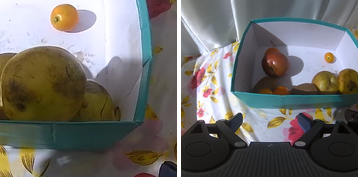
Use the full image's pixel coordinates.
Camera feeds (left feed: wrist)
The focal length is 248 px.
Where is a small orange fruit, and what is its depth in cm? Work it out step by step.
Position in the image: (64, 17)
Edges: (50, 17), (79, 17)
Size in the image = 79 - 50 = 29 px
Real size ≈ 3.2 cm
Depth = focal length * real size / size in the image = 248 * 3.2 / 29 = 27.4 cm
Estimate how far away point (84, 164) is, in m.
0.24
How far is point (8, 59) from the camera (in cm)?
20.6
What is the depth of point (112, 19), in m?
0.28
